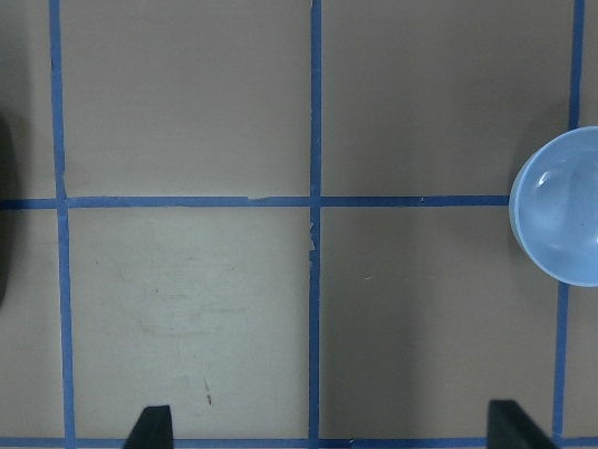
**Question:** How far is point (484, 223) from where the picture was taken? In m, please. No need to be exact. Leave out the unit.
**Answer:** 0.50

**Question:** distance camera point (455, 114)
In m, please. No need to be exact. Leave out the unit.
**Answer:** 0.49

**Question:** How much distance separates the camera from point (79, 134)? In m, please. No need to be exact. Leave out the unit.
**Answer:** 0.48

